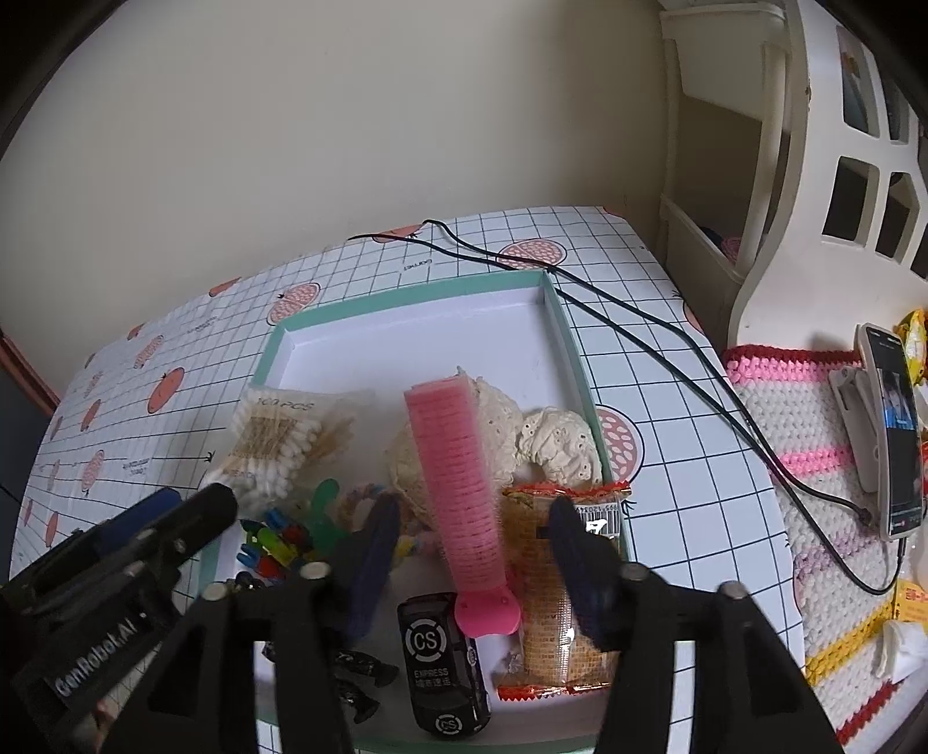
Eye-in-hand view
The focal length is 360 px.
What is the depth value of the pink comb-like roller seen at (442, 412)? Answer: 4.5 inches, roughly.
I'm about to grab the pink comb-like roller seen at (442, 412). How wide is it? Answer: I'd say 0.8 inches.
